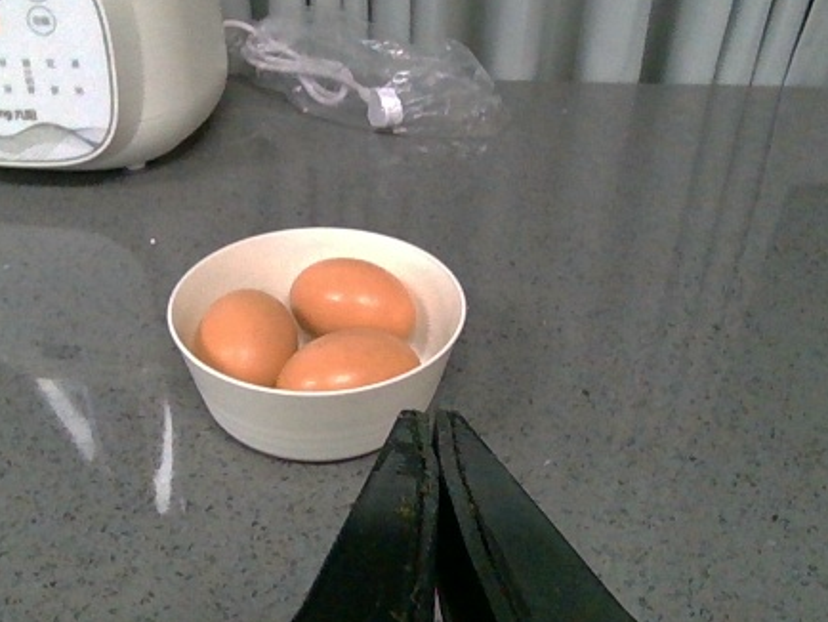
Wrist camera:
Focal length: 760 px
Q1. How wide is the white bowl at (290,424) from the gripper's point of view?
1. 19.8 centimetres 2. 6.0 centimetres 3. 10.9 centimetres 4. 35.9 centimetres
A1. 3

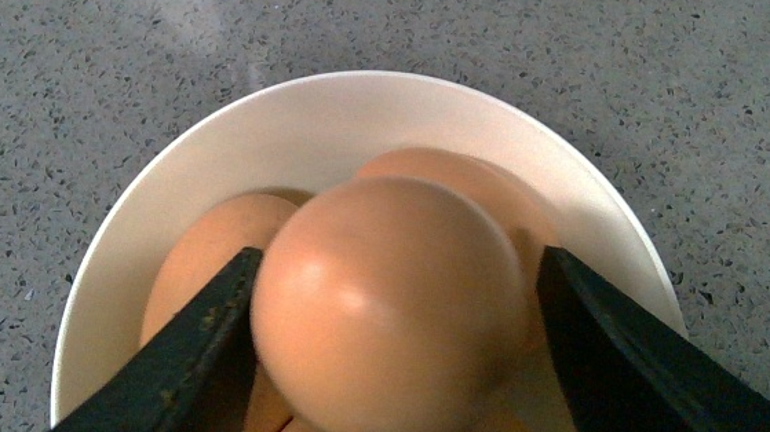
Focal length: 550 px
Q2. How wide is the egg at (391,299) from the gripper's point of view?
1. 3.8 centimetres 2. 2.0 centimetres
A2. 1

